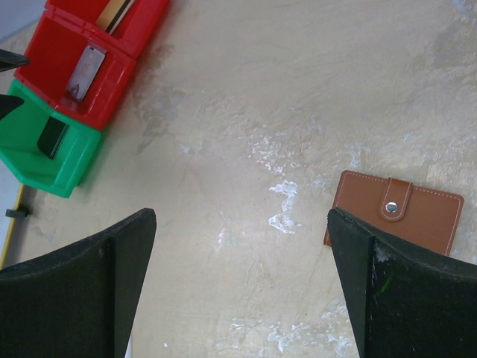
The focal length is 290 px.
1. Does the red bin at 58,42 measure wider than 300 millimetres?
No.
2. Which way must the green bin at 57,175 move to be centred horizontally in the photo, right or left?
Right.
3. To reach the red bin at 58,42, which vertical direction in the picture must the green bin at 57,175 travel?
Up.
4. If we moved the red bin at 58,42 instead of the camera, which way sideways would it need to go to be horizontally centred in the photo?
Right.
